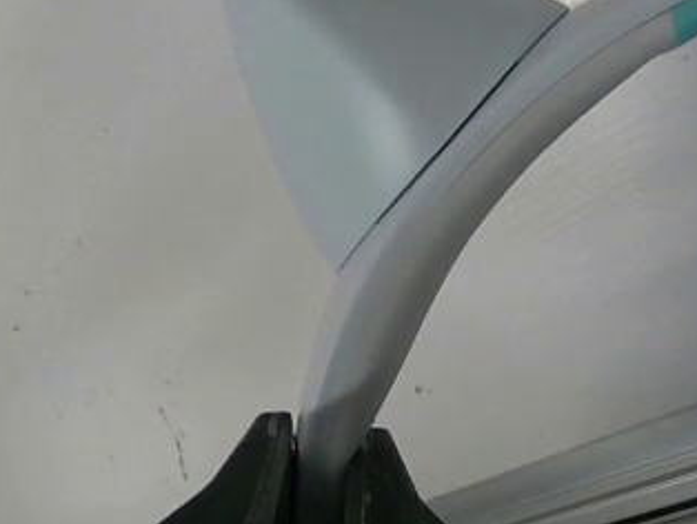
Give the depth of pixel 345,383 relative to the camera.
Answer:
Roughly 11.9 cm from the viewpoint.
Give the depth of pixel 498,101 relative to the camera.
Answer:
Roughly 11.3 cm from the viewpoint.
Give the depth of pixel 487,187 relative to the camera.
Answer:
Roughly 11.4 cm from the viewpoint.
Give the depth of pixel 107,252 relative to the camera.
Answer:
Roughly 39.2 cm from the viewpoint.
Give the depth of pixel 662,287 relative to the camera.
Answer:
Roughly 28.3 cm from the viewpoint.
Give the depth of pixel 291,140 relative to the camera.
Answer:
Roughly 13.2 cm from the viewpoint.
